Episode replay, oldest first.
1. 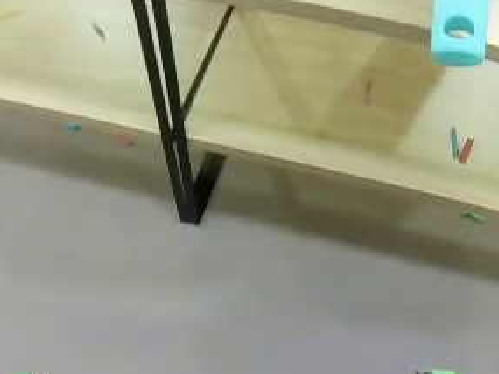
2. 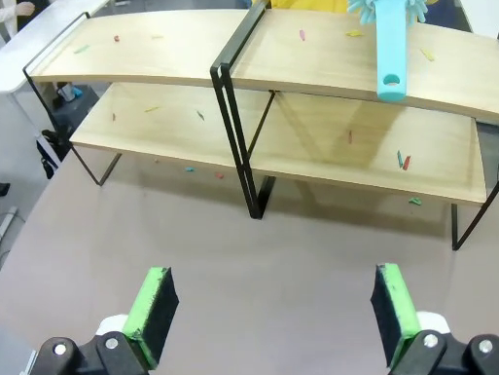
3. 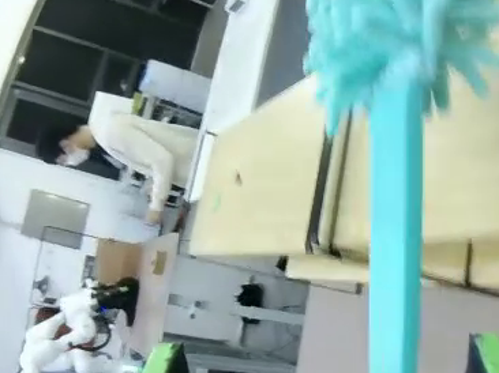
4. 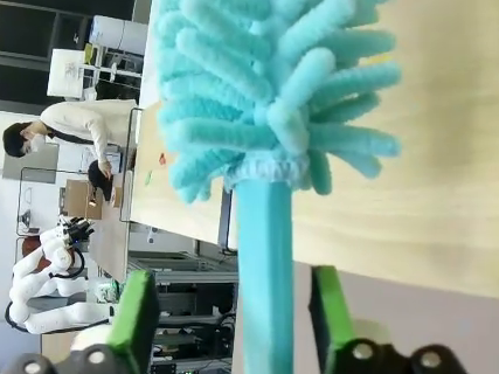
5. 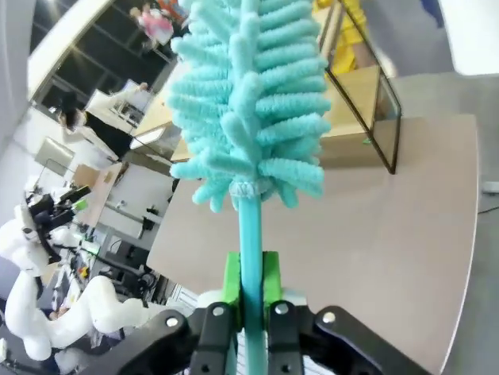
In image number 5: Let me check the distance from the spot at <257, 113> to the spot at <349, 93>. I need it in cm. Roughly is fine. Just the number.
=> 57
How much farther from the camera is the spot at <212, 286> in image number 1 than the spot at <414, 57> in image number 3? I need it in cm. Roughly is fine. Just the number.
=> 48
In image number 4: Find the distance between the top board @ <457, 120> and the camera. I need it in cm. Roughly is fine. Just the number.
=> 20
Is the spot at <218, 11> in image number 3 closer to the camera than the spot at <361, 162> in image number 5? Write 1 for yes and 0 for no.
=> 0
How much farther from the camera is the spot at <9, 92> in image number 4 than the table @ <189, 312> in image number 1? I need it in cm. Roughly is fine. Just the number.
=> 442
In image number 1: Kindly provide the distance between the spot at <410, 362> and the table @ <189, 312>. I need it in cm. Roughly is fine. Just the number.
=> 24
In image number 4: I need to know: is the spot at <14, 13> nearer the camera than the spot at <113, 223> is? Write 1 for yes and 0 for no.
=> 0
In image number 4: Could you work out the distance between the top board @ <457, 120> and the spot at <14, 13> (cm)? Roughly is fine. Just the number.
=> 611
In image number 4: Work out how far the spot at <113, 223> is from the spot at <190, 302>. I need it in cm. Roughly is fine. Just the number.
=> 75
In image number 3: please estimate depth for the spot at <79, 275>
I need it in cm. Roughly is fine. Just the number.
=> 576
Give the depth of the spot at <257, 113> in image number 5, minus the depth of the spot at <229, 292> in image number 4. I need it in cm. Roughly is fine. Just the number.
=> -249
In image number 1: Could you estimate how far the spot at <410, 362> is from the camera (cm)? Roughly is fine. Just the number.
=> 62
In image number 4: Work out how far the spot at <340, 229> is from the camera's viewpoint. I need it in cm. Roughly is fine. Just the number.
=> 27
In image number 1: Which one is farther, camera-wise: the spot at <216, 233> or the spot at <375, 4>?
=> spot at <216, 233>
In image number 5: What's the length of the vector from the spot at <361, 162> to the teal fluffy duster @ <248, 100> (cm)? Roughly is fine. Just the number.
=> 66
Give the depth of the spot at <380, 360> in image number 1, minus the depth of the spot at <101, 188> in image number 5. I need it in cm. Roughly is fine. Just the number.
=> -173
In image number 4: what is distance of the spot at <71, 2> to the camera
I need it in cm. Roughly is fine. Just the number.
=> 507
